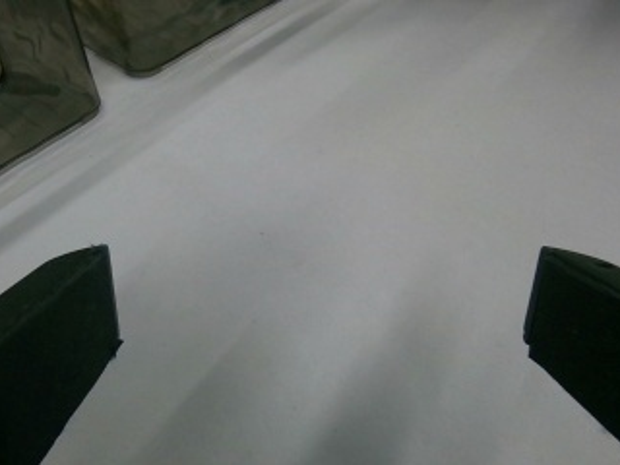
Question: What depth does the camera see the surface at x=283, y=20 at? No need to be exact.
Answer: Around 25 centimetres.

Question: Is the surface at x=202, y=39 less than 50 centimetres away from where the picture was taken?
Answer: yep

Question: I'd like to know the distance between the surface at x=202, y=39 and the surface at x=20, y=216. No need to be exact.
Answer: 13 centimetres or so.

